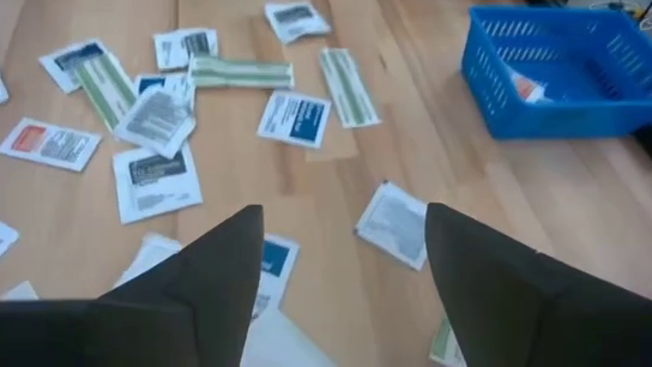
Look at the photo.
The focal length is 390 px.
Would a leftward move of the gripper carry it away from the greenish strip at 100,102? No.
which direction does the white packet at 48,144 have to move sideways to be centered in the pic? Right.
